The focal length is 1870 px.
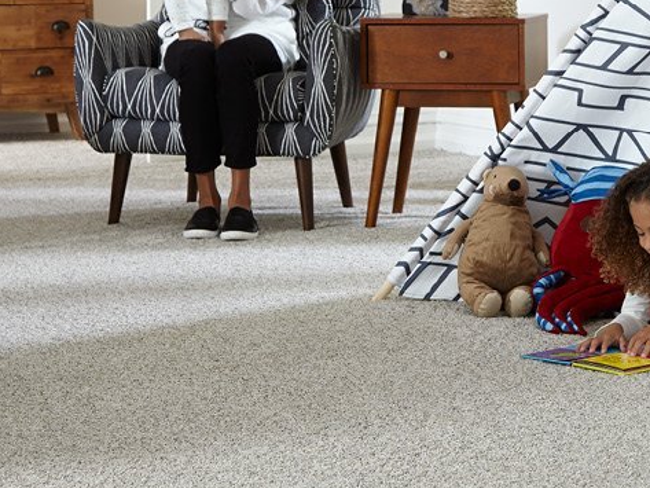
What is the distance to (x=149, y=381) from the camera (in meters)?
3.18

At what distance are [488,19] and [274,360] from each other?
1.99 metres

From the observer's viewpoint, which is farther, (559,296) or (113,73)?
(113,73)

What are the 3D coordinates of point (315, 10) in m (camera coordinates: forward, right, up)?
(5.12, -0.03, 0.64)

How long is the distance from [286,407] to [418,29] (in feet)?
7.48

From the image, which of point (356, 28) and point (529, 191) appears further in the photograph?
point (356, 28)

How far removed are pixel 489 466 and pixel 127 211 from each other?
2986 mm

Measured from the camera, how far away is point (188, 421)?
2886mm

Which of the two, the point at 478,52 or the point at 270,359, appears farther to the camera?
the point at 478,52

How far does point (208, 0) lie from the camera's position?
195 inches

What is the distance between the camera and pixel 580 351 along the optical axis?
3.31m

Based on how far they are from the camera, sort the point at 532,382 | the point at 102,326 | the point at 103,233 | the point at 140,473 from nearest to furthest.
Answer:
1. the point at 140,473
2. the point at 532,382
3. the point at 102,326
4. the point at 103,233

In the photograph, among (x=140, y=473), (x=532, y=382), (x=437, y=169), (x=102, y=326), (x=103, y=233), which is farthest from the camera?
(x=437, y=169)

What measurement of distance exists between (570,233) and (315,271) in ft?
2.70

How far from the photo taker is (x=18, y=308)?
3901 mm

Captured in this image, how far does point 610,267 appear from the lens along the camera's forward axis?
342 centimetres

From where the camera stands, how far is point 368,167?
20.9 ft

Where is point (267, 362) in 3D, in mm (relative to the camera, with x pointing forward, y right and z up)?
(3328, -102, -209)

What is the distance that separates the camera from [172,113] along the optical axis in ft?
16.2

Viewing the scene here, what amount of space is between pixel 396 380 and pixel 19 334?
0.84 m

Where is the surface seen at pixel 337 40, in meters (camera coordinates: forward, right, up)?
(4.90, 0.03, 0.53)

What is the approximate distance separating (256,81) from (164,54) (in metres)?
0.27

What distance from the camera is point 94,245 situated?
4.80 m
